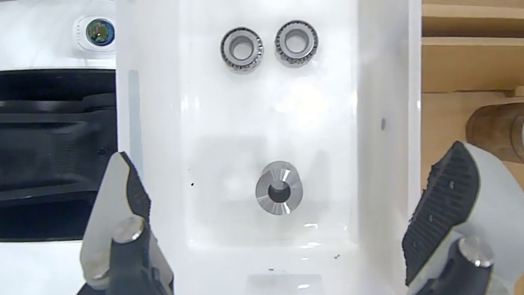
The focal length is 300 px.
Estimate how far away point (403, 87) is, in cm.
19.6
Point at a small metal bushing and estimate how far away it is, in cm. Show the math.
Location: (295, 40)
Edge pixels: (296, 20), (296, 65)
Span in the image = 65 - 20 = 45 px
True span ≈ 3.9 cm
Depth = focal length · true span / span in the image = 300 · 3.9 / 45 = 26.0 cm
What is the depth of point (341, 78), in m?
0.28
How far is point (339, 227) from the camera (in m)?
0.29
